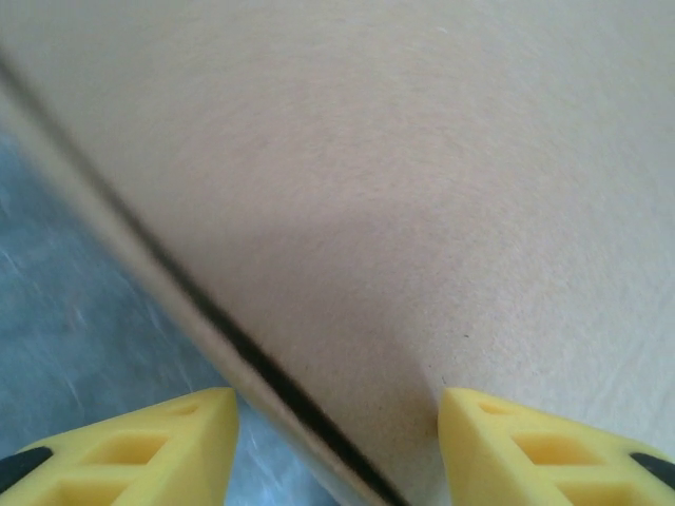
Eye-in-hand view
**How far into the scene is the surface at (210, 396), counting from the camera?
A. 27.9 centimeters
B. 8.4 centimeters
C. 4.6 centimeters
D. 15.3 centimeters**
B.

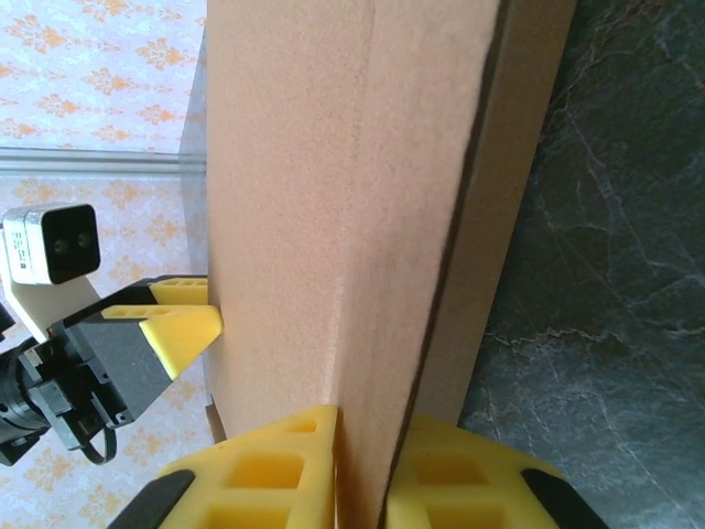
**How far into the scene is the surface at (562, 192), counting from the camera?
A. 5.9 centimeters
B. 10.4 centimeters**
B.

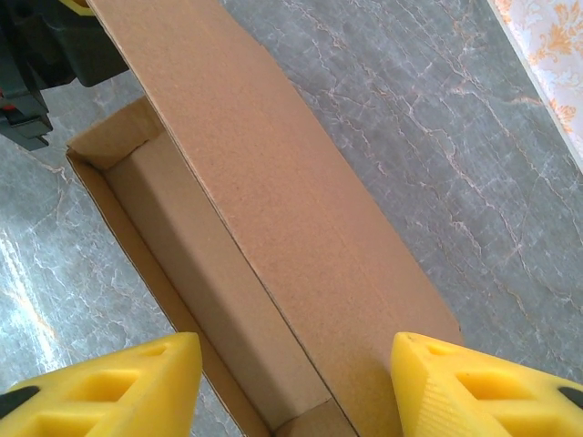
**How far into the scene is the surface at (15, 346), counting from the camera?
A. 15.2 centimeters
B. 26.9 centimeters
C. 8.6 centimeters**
B.

